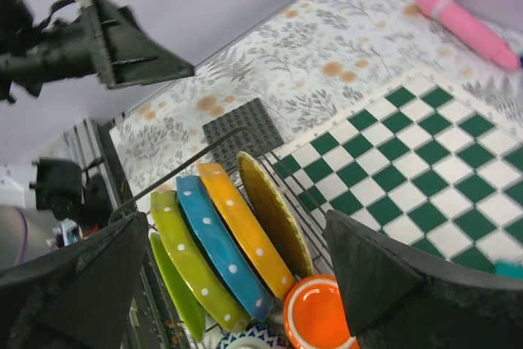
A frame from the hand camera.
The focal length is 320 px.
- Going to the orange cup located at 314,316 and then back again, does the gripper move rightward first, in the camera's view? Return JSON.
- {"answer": "yes"}
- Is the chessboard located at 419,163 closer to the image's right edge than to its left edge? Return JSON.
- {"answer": "yes"}
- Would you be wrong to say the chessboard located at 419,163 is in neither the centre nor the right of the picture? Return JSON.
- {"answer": "yes"}
